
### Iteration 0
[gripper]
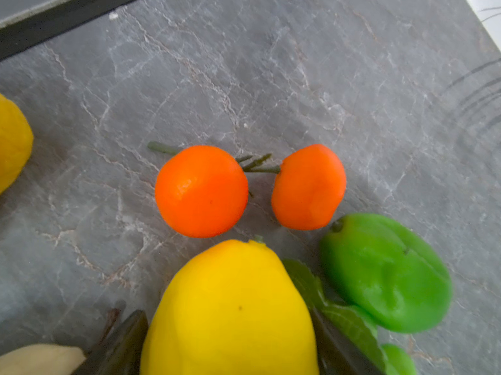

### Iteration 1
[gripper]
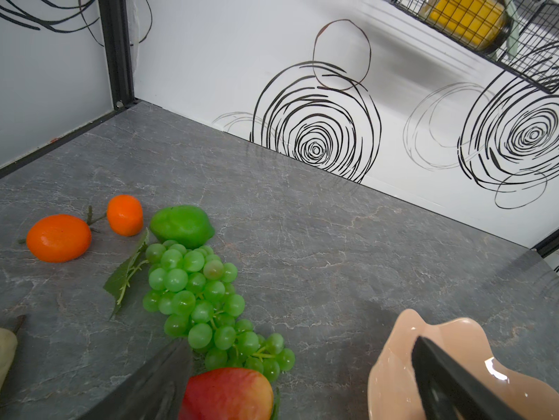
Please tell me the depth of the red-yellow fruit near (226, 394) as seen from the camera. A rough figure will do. Its depth is about 16 cm.
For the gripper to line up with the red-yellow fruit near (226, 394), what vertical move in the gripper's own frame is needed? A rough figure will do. Approximately 9 cm down.
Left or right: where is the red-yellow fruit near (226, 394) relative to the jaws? Left, I think.
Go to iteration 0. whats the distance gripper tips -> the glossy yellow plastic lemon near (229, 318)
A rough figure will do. Around 3 cm, I'd say.
